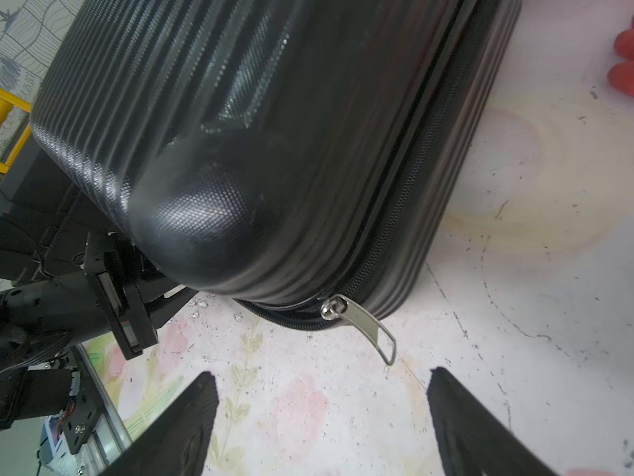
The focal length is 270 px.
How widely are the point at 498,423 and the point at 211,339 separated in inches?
13.59

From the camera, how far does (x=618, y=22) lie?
0.751ft

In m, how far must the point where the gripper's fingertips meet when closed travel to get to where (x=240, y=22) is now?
0.131

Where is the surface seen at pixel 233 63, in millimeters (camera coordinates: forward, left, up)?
(98, 31, 60)

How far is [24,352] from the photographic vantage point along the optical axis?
198 mm

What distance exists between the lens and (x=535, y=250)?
8.24 inches

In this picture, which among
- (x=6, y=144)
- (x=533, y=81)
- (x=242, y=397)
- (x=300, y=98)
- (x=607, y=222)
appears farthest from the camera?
(x=6, y=144)

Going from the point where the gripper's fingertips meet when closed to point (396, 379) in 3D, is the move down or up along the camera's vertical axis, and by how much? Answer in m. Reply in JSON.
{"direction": "down", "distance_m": 0.064}

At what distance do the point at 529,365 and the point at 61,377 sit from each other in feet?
2.086

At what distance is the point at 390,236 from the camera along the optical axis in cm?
13.3

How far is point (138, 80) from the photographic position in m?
0.132

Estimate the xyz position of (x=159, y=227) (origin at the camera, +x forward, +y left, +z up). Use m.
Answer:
(0.093, 0.055, 0.004)

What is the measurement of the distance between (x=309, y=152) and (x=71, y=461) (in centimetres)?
59.3

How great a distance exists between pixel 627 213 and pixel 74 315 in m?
0.422

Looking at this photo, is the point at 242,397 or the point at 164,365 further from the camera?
the point at 164,365

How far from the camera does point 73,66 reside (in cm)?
18.8

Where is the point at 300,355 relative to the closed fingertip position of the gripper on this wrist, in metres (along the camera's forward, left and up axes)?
(0.185, 0.019, -0.065)

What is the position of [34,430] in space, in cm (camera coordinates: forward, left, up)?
(47.4, 49.5, -31.5)

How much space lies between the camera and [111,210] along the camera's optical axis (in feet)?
0.435

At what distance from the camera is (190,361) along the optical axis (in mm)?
356

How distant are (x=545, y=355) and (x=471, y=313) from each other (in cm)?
5.0

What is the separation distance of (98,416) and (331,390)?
397 millimetres

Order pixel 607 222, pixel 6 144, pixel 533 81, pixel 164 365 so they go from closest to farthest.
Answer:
pixel 607 222 < pixel 533 81 < pixel 164 365 < pixel 6 144

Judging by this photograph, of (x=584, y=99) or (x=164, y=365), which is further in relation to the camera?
(x=164, y=365)

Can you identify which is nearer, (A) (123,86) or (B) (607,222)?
(A) (123,86)

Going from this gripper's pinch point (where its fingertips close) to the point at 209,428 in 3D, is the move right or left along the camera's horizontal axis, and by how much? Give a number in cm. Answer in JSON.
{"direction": "left", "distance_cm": 3.8}

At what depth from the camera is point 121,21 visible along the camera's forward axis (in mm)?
163
